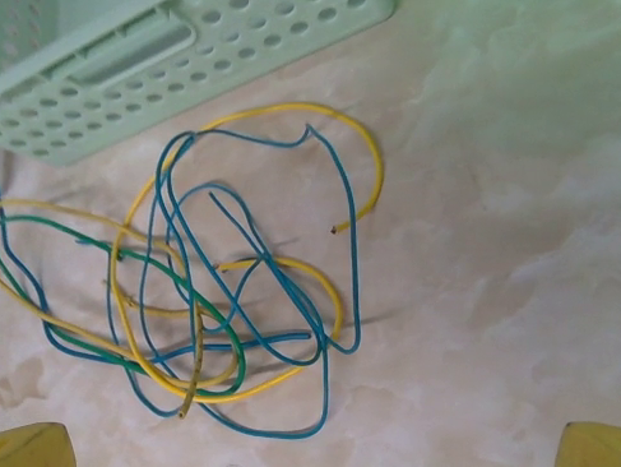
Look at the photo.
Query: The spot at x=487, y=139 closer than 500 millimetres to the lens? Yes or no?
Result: Yes
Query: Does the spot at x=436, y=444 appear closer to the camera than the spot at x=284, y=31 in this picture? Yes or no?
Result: Yes
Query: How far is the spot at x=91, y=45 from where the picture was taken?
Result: 223 millimetres
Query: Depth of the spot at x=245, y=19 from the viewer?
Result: 229 millimetres
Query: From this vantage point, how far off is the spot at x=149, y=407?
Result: 248 millimetres
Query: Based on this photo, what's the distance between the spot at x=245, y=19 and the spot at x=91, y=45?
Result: 69 millimetres
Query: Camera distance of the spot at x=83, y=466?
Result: 257 millimetres
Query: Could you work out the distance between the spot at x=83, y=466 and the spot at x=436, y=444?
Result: 187 millimetres
